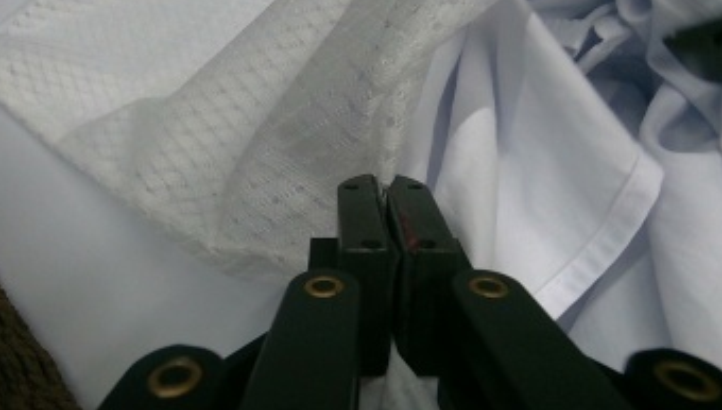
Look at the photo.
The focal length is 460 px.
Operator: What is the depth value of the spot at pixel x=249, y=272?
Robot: 0.182 meters
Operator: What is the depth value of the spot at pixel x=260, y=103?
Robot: 0.168 meters
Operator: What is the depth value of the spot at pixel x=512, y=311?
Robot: 0.066 meters
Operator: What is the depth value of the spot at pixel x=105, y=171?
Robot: 0.193 meters
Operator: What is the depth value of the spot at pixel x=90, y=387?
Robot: 0.172 meters
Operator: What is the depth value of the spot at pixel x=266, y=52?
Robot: 0.168 meters
